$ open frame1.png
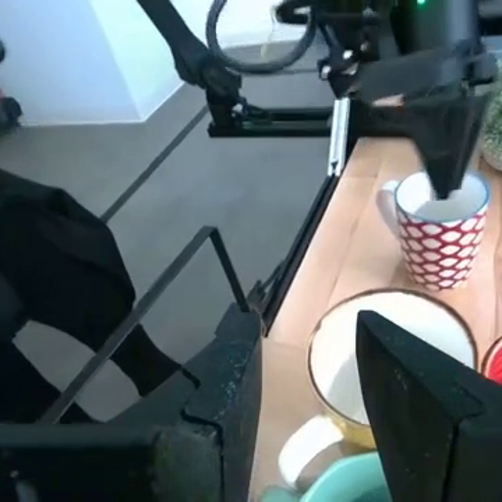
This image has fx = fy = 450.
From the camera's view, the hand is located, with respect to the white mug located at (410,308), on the left.
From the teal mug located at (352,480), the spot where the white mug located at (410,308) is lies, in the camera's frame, 4.1 cm right, 8.4 cm up and 3.6 cm forward.
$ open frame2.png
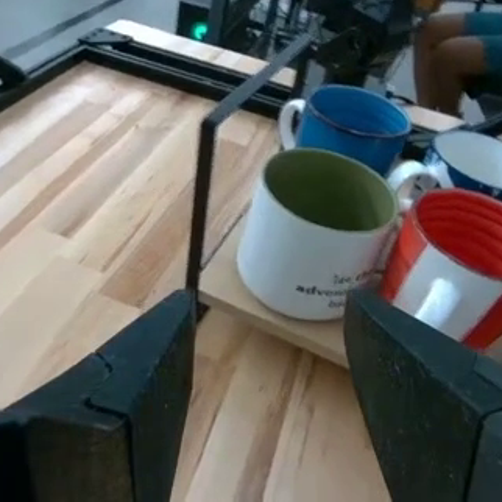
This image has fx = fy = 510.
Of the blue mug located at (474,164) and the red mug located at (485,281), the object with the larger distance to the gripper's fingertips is the blue mug.
